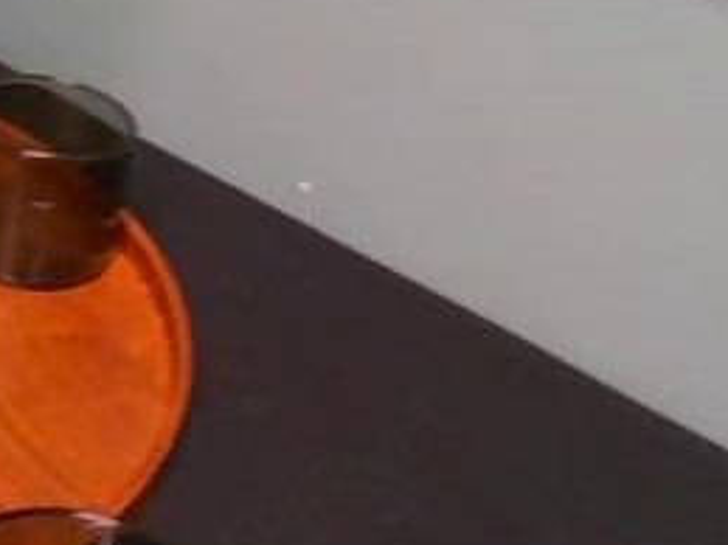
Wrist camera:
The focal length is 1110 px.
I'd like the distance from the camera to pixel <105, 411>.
about 366 millimetres
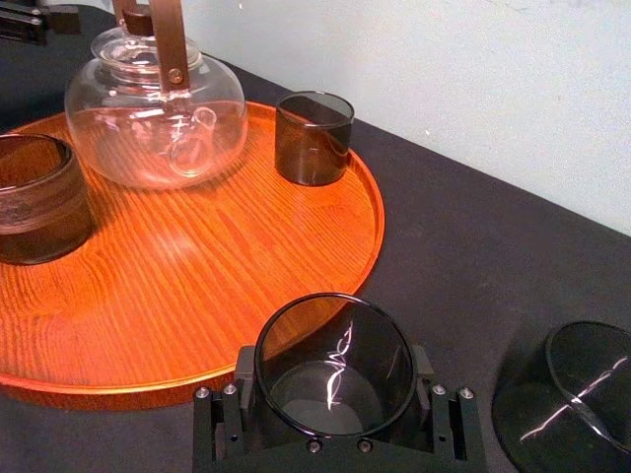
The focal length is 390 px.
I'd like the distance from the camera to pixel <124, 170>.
about 293 millimetres
